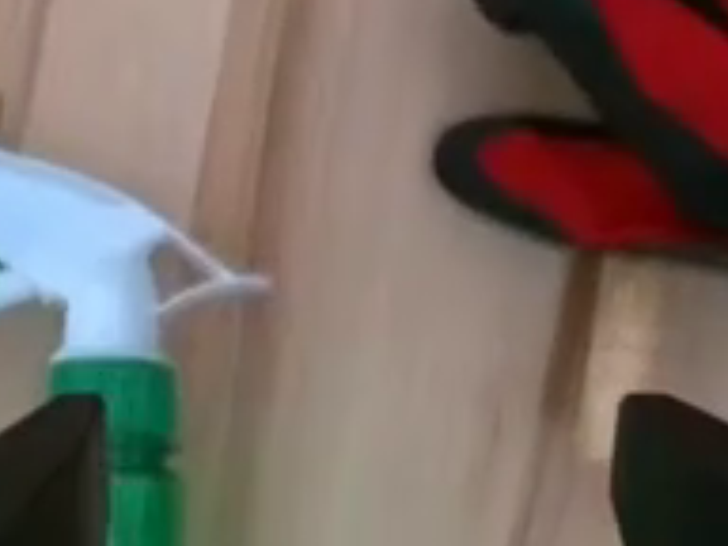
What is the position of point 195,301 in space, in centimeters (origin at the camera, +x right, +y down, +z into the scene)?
(-4.1, 0.7, 29.2)

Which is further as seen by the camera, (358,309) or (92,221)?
(358,309)

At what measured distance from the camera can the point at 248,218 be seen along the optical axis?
297 mm

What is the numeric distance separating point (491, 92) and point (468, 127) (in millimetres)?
17

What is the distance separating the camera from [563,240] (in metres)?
0.27

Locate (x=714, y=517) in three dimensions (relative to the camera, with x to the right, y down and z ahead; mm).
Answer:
(24, 17, 89)

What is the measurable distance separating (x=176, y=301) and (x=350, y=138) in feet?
0.19

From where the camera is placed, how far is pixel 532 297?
30.6 cm

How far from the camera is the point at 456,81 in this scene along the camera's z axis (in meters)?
0.30

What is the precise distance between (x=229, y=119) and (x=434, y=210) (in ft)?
0.18

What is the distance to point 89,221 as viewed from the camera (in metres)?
0.28

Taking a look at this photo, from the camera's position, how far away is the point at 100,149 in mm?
291

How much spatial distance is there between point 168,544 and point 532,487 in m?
0.10

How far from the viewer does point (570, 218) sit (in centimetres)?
26.2

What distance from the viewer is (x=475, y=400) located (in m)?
0.31

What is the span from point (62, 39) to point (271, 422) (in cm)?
10.6

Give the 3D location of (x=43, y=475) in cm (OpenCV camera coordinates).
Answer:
(-2.3, 1.4, 8.5)

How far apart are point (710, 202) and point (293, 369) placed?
109 mm

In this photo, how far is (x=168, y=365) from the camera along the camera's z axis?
10.76 inches
